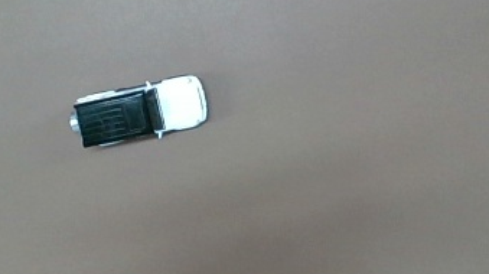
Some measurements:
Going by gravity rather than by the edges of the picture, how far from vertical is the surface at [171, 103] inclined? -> 72°
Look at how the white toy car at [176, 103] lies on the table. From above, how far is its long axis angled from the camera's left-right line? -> 11°
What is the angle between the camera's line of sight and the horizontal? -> 82°
